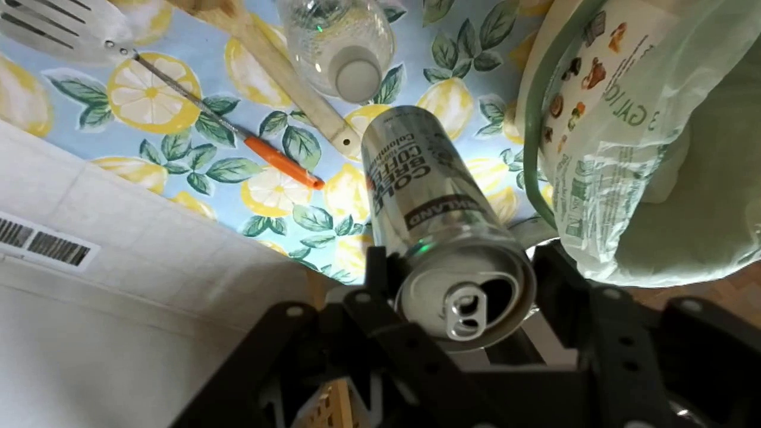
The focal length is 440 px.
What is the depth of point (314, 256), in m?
0.58
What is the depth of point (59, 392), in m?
1.23
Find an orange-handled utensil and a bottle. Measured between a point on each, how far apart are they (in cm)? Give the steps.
Orange-handled utensil: pixel (279, 160), depth ≈ 45.8 cm
Bottle: pixel (339, 35), depth ≈ 23.4 cm
Gap in the image plane ≈ 9.3 cm
Depth gap = 45.8 − 23.4 = 22.4 cm
Straight-line distance = √(gap in the image plane² + depth gap²) = √(9.3² + 22.4²) = 24.3 cm
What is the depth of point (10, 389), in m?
1.16
